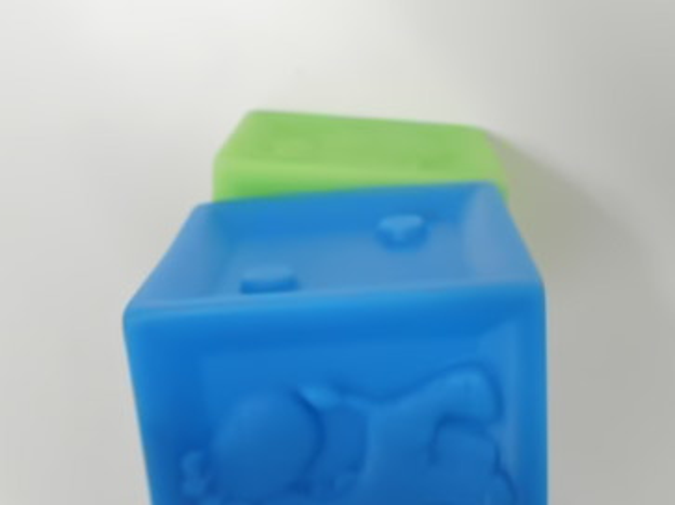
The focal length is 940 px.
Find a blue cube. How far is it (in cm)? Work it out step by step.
Location: (339, 357)
Edge pixels: (141, 430), (544, 402)
Span in the image = sqrt((544 - 141)**2 + (430 - 402)**2) = 404 px
Physical span ~ 5.3 cm
Depth = focal length * physical span / span in the image = 940 * 5.3 / 404 = 12.3 cm
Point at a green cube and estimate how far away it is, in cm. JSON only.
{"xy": [276, 153], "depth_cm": 17.6}
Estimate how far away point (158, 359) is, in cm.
11.9
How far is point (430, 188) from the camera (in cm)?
16.6
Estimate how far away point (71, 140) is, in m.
0.216
